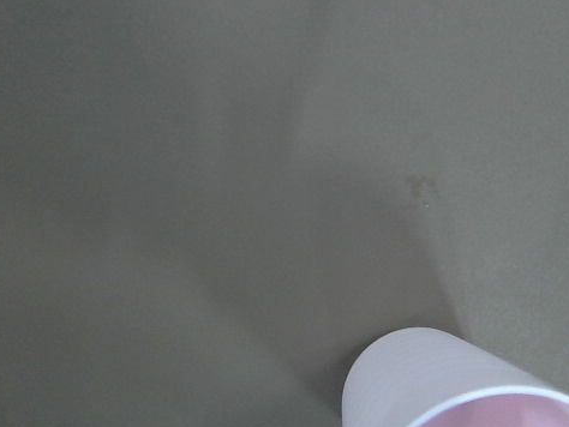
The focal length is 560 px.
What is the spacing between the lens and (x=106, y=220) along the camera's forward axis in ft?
0.689

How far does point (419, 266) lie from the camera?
21.3 cm

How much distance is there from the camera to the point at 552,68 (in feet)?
0.654

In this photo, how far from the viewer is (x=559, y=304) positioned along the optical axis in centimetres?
21.6

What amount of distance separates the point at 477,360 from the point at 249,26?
0.138 metres

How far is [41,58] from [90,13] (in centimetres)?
2.3

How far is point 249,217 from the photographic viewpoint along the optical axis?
0.688 feet

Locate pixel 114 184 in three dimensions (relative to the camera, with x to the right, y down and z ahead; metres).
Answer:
(-0.062, -0.011, 0.207)

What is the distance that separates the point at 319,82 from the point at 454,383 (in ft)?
0.364

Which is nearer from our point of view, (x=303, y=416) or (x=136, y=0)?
(x=136, y=0)

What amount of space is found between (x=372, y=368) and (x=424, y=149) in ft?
0.269

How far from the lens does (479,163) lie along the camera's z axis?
0.675 ft

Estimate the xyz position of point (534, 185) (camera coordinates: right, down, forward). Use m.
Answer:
(0.095, -0.011, 0.207)

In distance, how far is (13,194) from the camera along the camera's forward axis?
20.8 centimetres

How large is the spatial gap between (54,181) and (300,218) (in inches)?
3.56

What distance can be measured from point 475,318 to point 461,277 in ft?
0.059

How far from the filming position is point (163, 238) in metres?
0.211

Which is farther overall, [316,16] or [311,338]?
[311,338]

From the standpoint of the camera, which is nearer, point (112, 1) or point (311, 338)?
point (112, 1)

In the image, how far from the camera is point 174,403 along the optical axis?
22.4cm

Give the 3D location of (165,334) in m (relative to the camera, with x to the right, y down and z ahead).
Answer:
(-0.046, 0.046, 0.218)
